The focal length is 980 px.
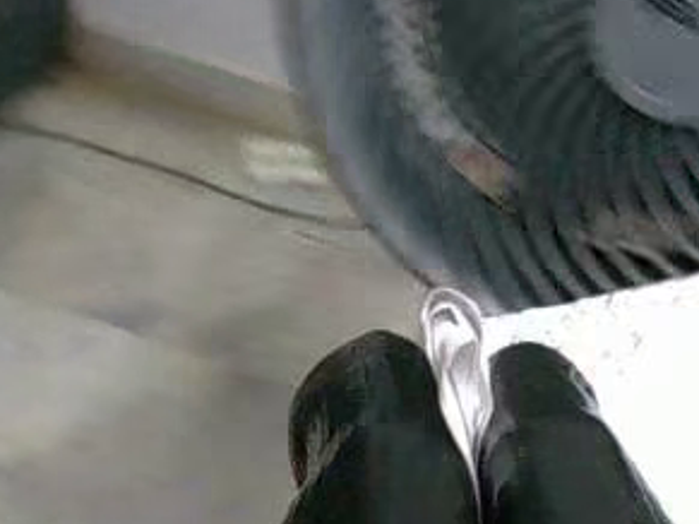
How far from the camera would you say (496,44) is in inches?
12.42

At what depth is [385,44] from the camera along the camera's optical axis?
1.069 ft

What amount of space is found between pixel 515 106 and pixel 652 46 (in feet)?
0.157

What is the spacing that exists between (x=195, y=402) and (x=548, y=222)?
0.716 meters

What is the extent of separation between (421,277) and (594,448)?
28.1cm

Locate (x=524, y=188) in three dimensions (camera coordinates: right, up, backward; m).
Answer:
(0.060, 0.024, -0.336)

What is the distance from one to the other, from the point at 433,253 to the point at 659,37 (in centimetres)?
10.6

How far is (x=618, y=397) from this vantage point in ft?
0.382

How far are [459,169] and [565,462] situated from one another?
0.273 meters

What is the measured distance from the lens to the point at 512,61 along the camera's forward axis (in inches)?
12.46

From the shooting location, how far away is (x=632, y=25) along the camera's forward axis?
0.294 metres

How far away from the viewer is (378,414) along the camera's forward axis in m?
0.079

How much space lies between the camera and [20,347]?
1031 mm

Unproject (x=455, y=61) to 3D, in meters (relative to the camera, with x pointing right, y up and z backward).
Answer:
(0.034, 0.064, -0.323)

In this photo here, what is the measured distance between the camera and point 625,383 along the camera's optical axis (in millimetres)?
117

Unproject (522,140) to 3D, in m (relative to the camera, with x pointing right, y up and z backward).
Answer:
(0.057, 0.040, -0.328)

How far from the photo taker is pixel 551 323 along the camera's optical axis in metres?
0.115
